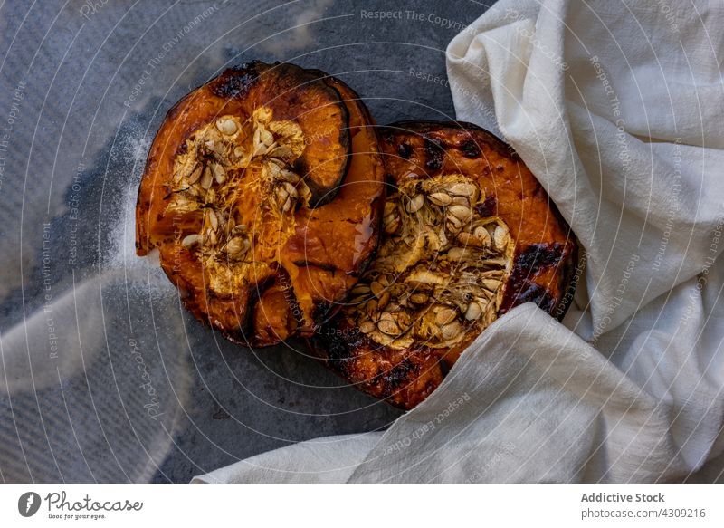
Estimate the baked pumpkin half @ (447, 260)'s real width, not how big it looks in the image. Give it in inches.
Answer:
I'd say 7.1 inches.
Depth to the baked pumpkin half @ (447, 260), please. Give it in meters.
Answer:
Close to 0.674 meters.
